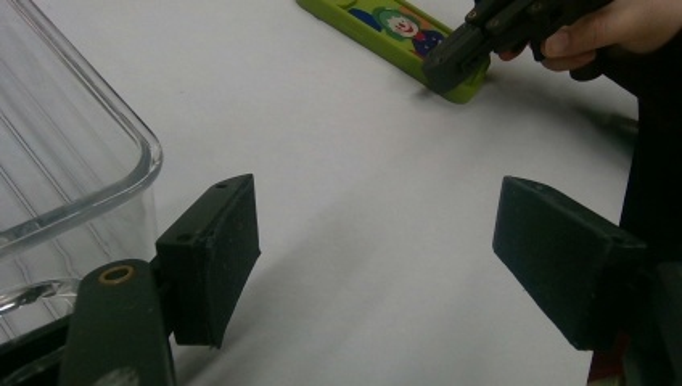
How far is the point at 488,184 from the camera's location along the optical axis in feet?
0.68

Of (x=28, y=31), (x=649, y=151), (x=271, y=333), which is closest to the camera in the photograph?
(x=271, y=333)

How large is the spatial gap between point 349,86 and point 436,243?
11.1 centimetres

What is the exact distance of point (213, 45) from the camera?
0.20 m

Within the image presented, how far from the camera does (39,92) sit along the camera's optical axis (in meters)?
0.15

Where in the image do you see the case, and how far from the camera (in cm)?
(386, 24), 25.8 cm

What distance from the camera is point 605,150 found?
27.9 centimetres

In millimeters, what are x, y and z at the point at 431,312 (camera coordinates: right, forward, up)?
(38, 148, -51)

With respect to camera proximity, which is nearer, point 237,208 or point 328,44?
point 237,208

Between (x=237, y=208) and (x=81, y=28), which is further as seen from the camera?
(x=81, y=28)

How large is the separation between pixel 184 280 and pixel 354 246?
0.10 meters

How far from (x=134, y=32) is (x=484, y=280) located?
0.723ft

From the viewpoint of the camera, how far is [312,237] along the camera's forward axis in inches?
5.87

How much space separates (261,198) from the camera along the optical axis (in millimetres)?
151

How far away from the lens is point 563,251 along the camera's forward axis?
0.239 ft

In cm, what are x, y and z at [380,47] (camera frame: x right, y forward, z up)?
(2.8, 24.5, 10.3)

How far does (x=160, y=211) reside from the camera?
13.4 cm

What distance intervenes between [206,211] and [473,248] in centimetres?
14.2
